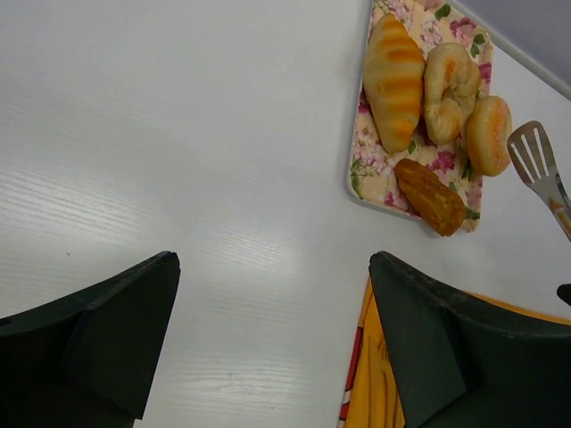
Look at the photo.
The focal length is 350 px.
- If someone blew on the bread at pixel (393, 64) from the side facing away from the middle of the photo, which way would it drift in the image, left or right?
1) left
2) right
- 1
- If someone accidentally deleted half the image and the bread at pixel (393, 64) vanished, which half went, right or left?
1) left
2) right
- 2
